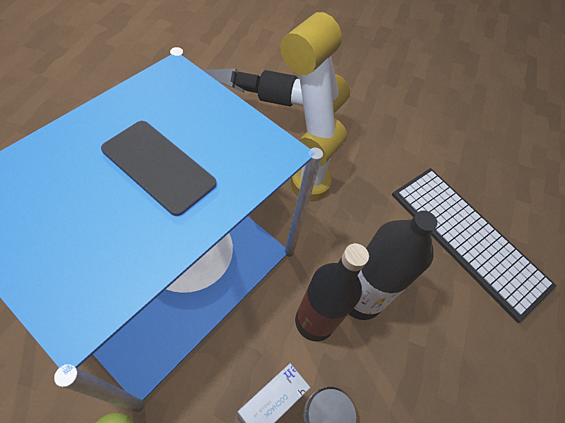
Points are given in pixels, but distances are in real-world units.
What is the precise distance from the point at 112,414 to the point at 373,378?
42.9cm

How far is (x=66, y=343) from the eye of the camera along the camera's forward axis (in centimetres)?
38.4

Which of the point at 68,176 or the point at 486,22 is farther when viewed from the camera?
the point at 486,22

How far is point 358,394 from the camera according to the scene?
68.6cm

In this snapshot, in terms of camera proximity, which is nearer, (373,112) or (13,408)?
(13,408)

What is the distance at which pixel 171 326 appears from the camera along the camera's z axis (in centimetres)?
70.7

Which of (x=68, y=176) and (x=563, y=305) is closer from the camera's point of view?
(x=68, y=176)

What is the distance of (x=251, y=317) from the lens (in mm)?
736

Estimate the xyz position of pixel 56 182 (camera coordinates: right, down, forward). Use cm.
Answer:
(-26.9, -3.4, 47.4)

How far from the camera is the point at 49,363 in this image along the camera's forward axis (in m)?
0.663

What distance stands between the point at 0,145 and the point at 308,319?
0.772 meters

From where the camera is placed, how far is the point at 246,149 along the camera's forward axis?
1.731 feet

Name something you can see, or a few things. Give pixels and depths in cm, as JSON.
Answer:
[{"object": "keyboard", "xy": [477, 245], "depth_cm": 84.4}, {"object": "phone", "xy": [159, 167], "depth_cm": 49.0}, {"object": "box", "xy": [274, 397], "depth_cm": 49.5}, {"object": "bottle", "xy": [331, 295], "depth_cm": 55.0}]

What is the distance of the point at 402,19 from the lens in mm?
1266

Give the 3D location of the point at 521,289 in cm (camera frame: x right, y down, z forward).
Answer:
(48.3, 15.8, 80.1)

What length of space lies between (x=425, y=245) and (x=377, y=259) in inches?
2.81

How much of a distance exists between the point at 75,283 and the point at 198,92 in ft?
1.010

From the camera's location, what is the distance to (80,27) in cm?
109.6
